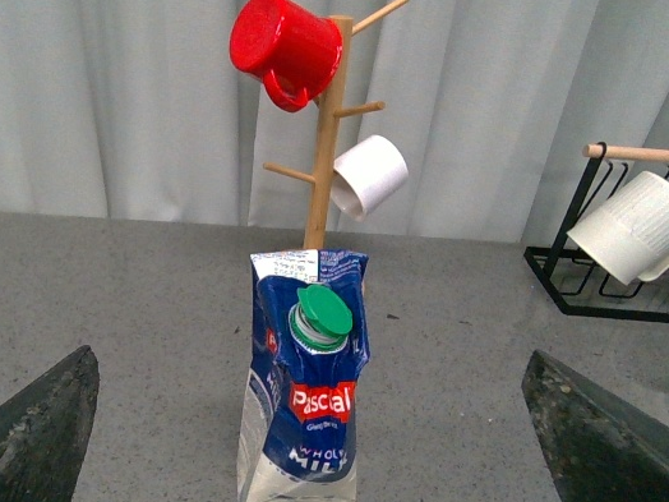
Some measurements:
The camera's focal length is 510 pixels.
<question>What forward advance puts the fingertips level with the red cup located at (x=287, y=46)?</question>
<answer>359mm along the approach axis.</answer>
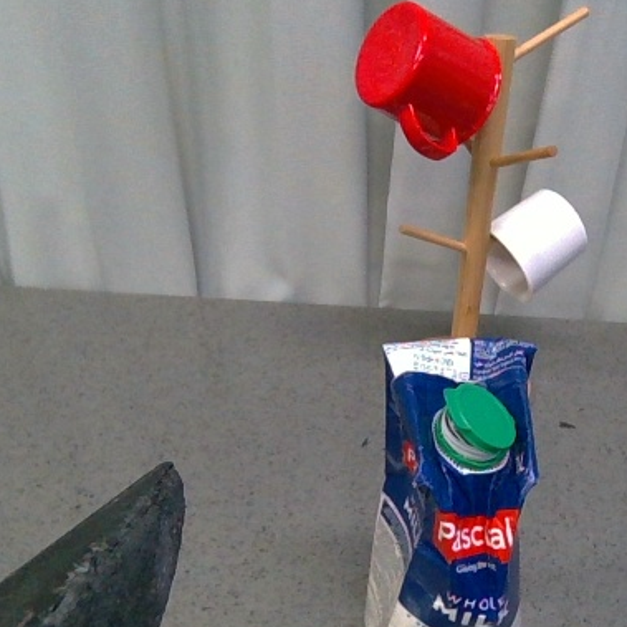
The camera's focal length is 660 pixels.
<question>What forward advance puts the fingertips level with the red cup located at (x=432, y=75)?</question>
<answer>359mm along the approach axis.</answer>
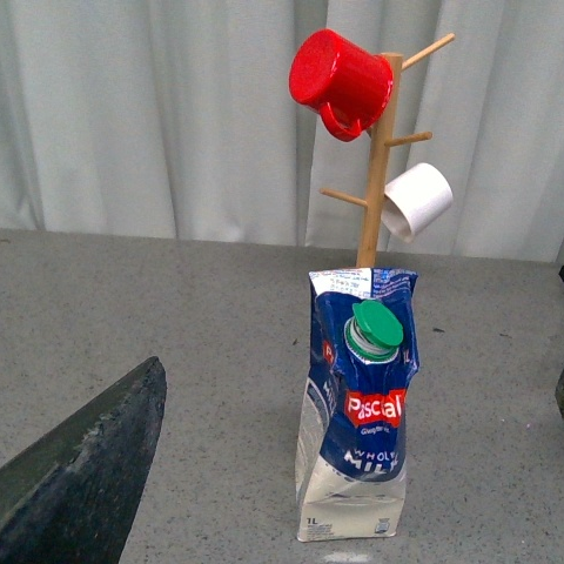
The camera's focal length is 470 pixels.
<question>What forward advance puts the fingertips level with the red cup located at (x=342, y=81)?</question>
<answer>360mm along the approach axis.</answer>
